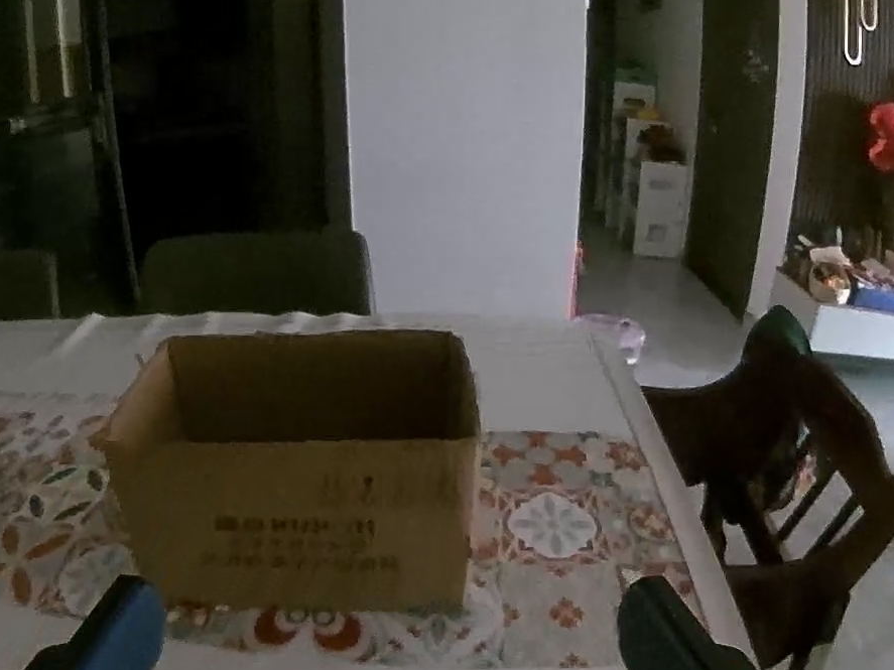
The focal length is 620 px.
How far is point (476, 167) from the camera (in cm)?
146.5
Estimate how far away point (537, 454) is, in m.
0.581
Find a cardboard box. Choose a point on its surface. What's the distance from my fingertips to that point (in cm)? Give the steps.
Where the fingertips would meet: pixel (397, 574), depth ≈ 12.9 cm
Cardboard box: pixel (278, 471), depth ≈ 35.0 cm
Ahead = object depth − fingertip depth = 35.0 − 12.9 = 22.1 cm
Right of the fingertips ≈ -6.6 cm
Down from the fingertips ≈ 0.2 cm
Distance = √(ahead² + right² + down²) = √(22.1² + (-6.6)² + 0.2²) = 23.1 cm
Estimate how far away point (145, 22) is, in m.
1.434
